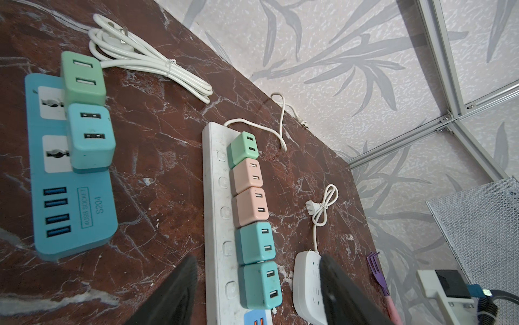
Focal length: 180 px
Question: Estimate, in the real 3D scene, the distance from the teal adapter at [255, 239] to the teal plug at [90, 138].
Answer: 182 millimetres

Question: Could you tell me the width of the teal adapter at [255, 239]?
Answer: 51 millimetres

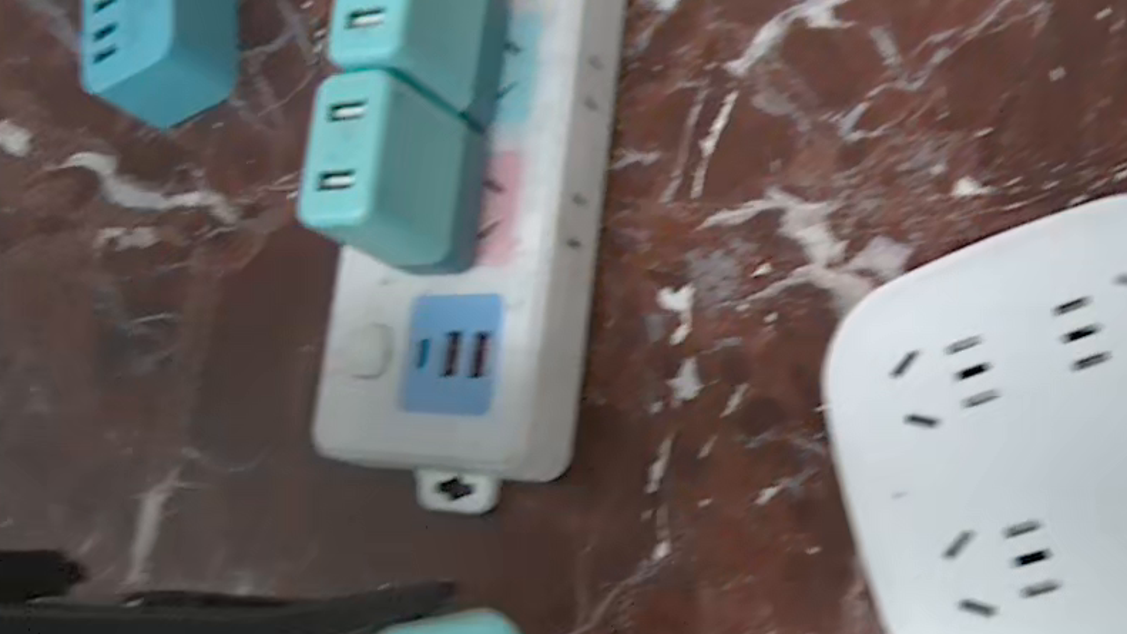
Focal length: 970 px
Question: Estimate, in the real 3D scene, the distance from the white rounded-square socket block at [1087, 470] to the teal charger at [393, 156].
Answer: 187 millimetres

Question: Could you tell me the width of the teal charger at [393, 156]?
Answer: 47 millimetres

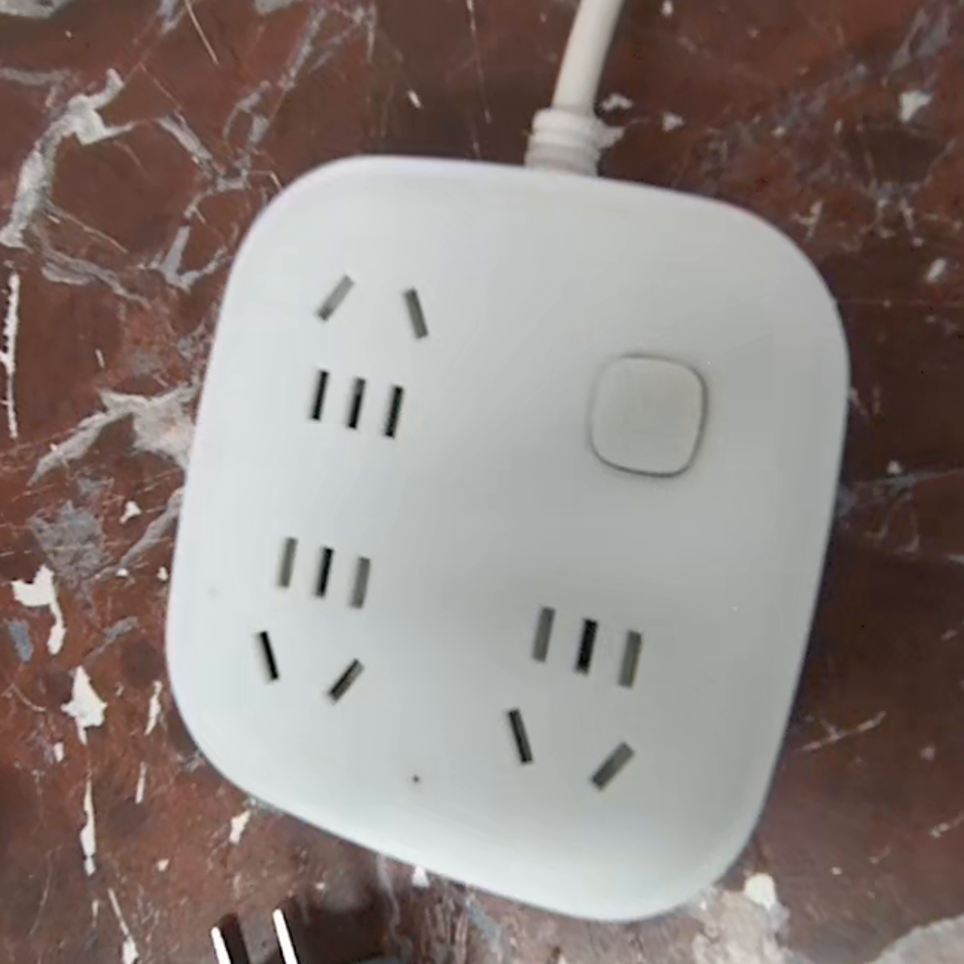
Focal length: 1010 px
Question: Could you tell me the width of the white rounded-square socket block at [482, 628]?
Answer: 98 millimetres

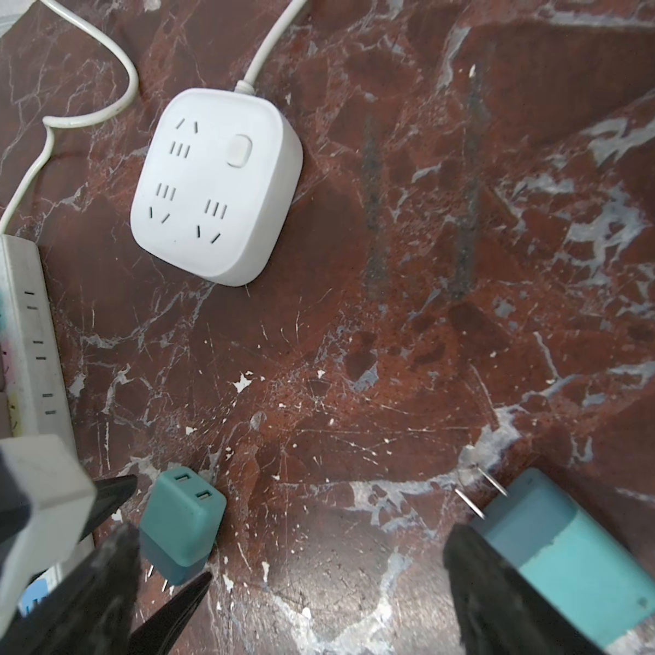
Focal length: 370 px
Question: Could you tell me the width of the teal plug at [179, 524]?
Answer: 45 millimetres

